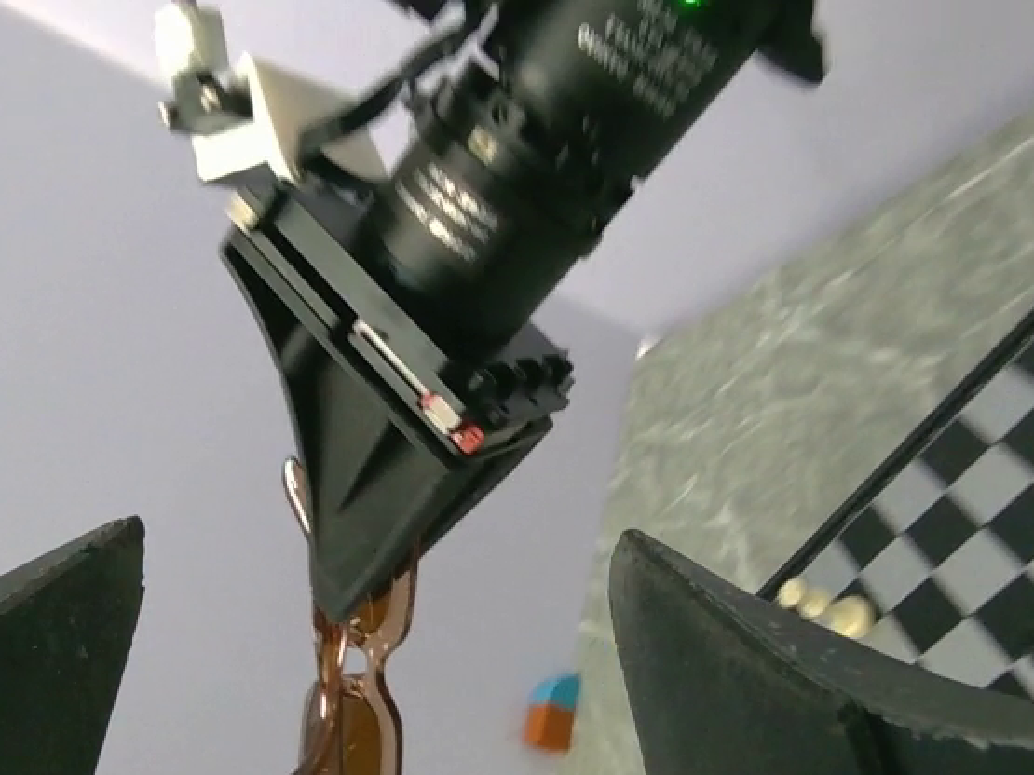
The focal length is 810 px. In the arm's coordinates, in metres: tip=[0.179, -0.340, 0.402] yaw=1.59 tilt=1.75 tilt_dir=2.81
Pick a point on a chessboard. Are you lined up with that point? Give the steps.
Chessboard: pixel (1010, 541)
Going straight down, the gripper lands: right of the picture
Offset right in the picture: about 0.015 m (as if seen from straight overhead; perspective puts the point's pixel left of the landing spot)
Offset up in the picture: about 0.227 m
Picture right, in the arm's axes = (cos(yaw), sin(yaw)) = (cos(1.59), sin(1.59)) = (-0.019, 1.000)
Picture up, in the arm's axes = (-sin(yaw), cos(yaw)) = (-1.000, -0.019)
Move = offset right * picture right + offset up * picture up = 0.015 * (-0.019, 1.000) + 0.227 * (-1.000, -0.019) = (-0.227, 0.011) m
New position = tip + move = (0.179, -0.340) + (-0.227, 0.011) = (-0.048, -0.329) m
Distance to move = sqrt((-0.227)^2 + 0.011^2) = 0.227 m
Lined up (within 0.02 m)? 0.227 >= 0.02, so no
